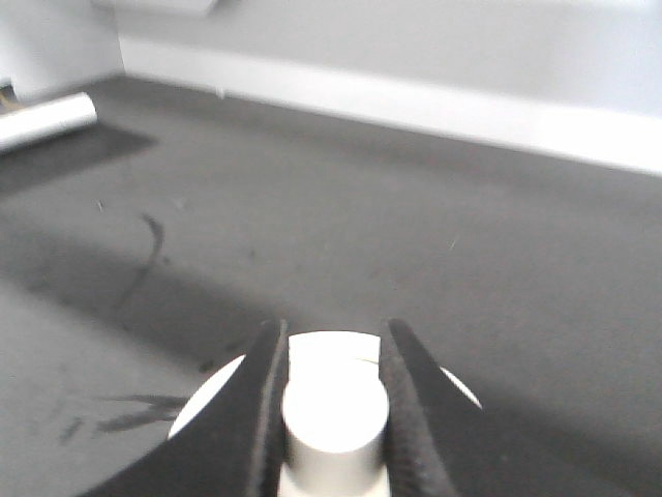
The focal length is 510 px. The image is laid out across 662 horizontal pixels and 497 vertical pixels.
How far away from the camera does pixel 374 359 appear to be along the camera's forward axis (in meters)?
0.18

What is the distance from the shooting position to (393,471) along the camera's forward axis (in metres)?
0.09

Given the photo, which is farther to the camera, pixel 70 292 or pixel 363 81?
pixel 363 81

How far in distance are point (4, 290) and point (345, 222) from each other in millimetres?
314

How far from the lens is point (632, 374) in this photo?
36.7 centimetres

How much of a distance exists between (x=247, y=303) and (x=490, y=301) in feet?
0.67

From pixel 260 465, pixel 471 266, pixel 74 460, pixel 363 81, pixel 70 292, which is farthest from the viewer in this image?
pixel 363 81

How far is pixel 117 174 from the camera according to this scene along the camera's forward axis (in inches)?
24.75

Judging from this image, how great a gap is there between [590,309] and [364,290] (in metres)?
0.19

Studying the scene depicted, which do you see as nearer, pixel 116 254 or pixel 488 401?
pixel 488 401

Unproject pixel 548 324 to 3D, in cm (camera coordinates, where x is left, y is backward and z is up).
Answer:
(-17.3, -40.9, -7.4)

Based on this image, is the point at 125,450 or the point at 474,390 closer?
the point at 125,450

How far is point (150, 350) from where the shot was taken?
0.37 meters

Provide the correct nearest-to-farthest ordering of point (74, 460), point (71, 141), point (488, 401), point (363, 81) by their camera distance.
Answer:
point (74, 460) → point (488, 401) → point (71, 141) → point (363, 81)

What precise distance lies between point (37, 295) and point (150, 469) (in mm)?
421

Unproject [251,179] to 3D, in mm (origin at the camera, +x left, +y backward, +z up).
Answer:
(97, -627, 64)

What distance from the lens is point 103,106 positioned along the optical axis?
852 millimetres

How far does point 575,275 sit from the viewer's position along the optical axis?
468 millimetres

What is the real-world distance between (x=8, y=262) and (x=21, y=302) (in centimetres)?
6.9

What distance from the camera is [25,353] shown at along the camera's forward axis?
367 millimetres

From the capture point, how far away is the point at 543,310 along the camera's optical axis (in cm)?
42.4

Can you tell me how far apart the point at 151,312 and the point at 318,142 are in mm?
404

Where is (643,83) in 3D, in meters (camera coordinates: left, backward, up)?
(-0.382, -0.631, 0.182)
